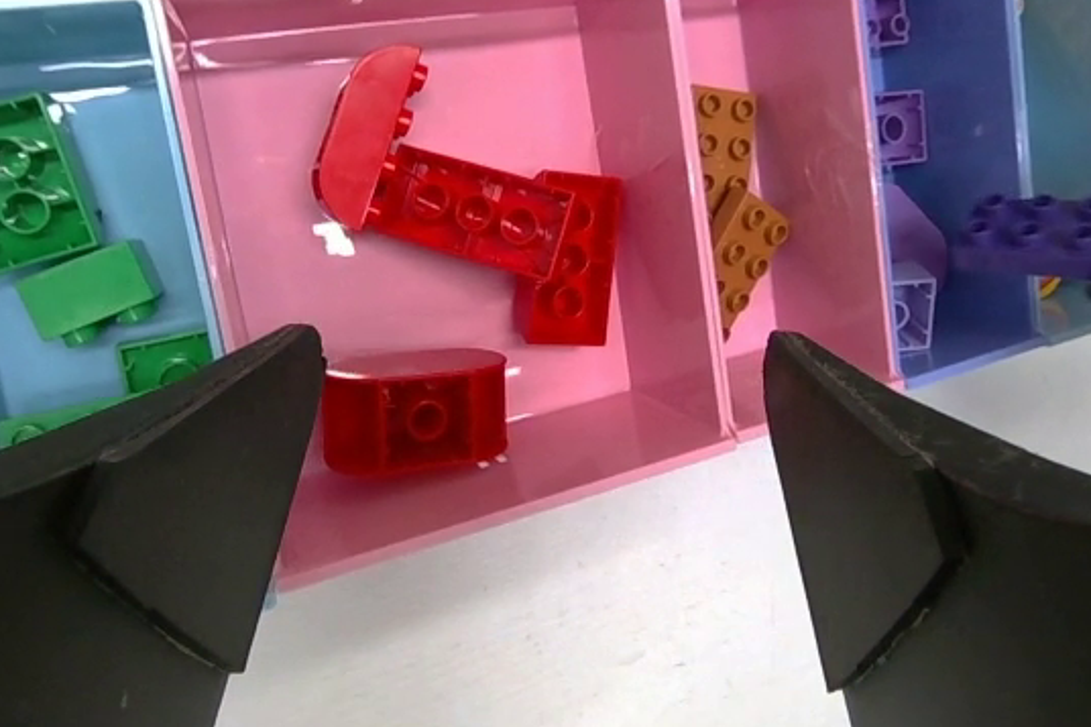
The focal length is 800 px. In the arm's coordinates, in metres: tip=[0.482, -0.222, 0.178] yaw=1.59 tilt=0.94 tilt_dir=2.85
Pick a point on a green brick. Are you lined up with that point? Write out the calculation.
Green brick: pixel (74, 300)
Going straight down, the gripper lands at: (388, 300)
Offset right in the image ~ -0.097 m
Offset up in the image ~ 0.003 m
Image right, in the arm's axes = (cos(yaw), sin(yaw)) = (cos(1.59), sin(1.59)) = (-0.019, 1.000)
Image up, in the arm's axes = (-sin(yaw), cos(yaw)) = (-1.000, -0.019)
Move = offset right * image right + offset up * image up = -0.097 * (-0.019, 1.000) + 0.003 * (-1.000, -0.019) = (-0.001, -0.097) m
New position = tip + move = (0.482, -0.222) + (-0.001, -0.097) = (0.481, -0.319) m
Length of the move = sqrt((-0.001)**2 + (-0.097)**2) = 0.097 m
Lined up (within 0.02 m)? 0.097 >= 0.02, so no
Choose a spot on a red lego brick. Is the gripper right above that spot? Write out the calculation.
Red lego brick: pixel (562, 310)
Going straight down, the gripper lands at: (388, 300)
Offset right in the image ~ 0.060 m
Offset up in the image ~ -0.003 m
Image right, in the arm's axes = (cos(yaw), sin(yaw)) = (cos(1.59), sin(1.59)) = (-0.019, 1.000)
Image up, in the arm's axes = (-sin(yaw), cos(yaw)) = (-1.000, -0.019)
Move = offset right * image right + offset up * image up = 0.060 * (-0.019, 1.000) + (-0.003) * (-1.000, -0.019) = (0.002, 0.060) m
New position = tip + move = (0.482, -0.222) + (0.002, 0.060) = (0.484, -0.162) m
Length of the move = sqrt(0.002**2 + 0.060**2) = 0.060 m
Lined up (within 0.02 m)? 0.060 >= 0.02, so no
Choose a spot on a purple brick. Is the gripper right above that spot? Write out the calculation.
Purple brick: pixel (1051, 239)
Going straight down, the gripper lands at: (388, 300)
Offset right in the image ~ 0.199 m
Offset up in the image ~ 0.023 m
Image right, in the arm's axes = (cos(yaw), sin(yaw)) = (cos(1.59), sin(1.59)) = (-0.019, 1.000)
Image up, in the arm's axes = (-sin(yaw), cos(yaw)) = (-1.000, -0.019)
Move = offset right * image right + offset up * image up = 0.199 * (-0.019, 1.000) + 0.023 * (-1.000, -0.019) = (-0.027, 0.199) m
New position = tip + move = (0.482, -0.222) + (-0.027, 0.199) = (0.455, -0.023) m
Length of the move = sqrt((-0.027)**2 + 0.199**2) = 0.201 m
Lined up (within 0.02 m)? 0.201 >= 0.02, so no
